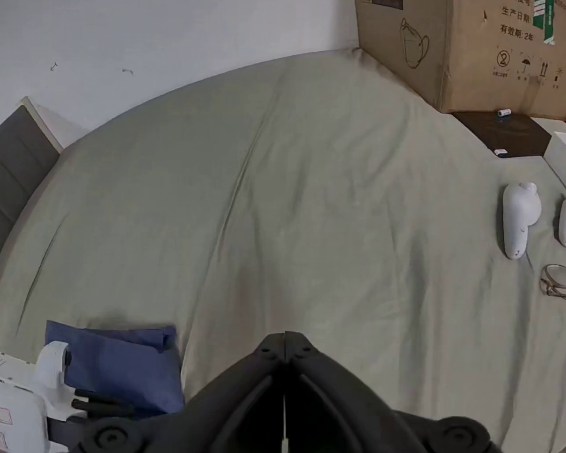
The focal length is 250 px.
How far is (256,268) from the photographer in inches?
11.35

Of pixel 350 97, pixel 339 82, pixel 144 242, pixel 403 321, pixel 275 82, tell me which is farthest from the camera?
pixel 275 82

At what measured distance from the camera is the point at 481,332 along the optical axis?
18.9 cm

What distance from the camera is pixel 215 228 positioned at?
13.45 inches

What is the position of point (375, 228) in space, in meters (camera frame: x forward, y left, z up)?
(0.291, -0.112, -0.002)

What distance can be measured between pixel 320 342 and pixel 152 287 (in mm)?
226

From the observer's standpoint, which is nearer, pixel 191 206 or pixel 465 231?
pixel 465 231

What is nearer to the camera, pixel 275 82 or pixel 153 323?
pixel 153 323

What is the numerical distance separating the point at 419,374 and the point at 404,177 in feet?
0.852

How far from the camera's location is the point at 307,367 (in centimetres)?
7.8

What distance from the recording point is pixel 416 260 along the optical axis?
0.254 meters

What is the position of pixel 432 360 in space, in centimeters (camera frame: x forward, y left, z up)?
(18.8, -14.2, -12.6)

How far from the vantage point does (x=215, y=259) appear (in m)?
0.309

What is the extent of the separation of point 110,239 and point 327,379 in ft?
1.481

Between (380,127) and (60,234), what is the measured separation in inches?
29.18

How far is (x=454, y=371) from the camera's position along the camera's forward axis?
0.576 ft

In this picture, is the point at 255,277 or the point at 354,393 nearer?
the point at 354,393

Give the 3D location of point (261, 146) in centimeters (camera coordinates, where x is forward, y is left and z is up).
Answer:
(44.3, 3.9, 14.6)

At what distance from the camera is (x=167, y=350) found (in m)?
0.236

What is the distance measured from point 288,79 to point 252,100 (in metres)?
0.148

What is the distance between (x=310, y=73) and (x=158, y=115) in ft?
1.640

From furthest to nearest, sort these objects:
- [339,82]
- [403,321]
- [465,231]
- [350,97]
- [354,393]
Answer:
[339,82] → [350,97] → [465,231] → [403,321] → [354,393]

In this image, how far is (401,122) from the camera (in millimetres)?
420
